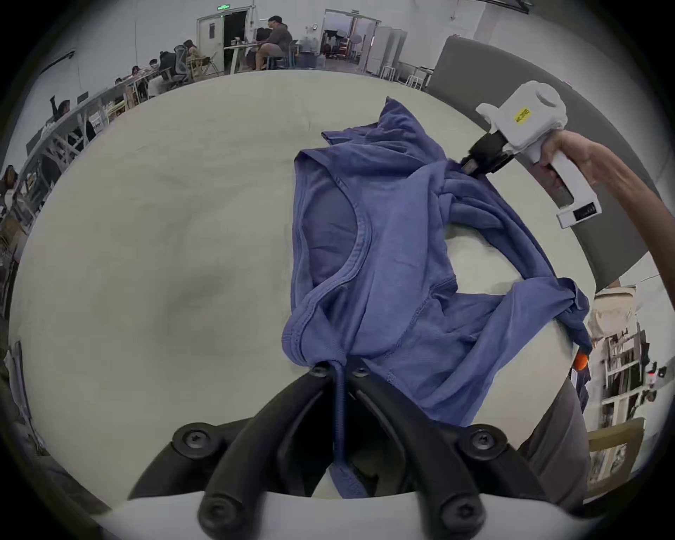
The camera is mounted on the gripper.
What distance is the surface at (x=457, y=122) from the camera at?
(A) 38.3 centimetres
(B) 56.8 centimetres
(B) 56.8 centimetres
